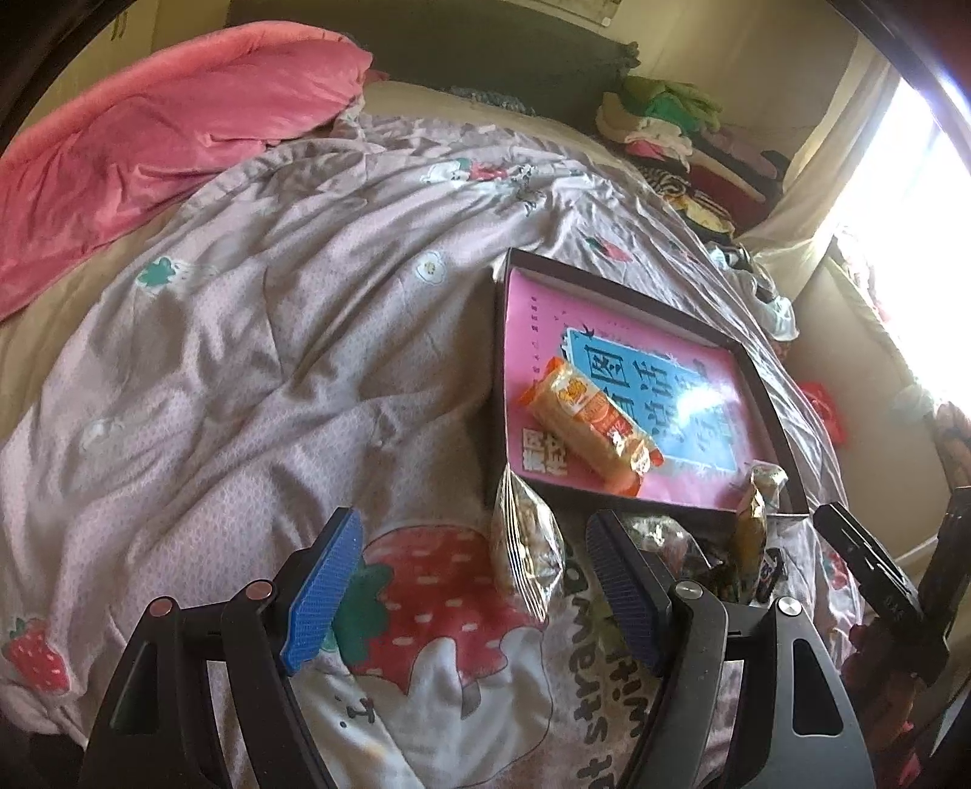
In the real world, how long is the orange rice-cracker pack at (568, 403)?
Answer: 87mm.
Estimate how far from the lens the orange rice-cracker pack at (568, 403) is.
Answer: 224mm.
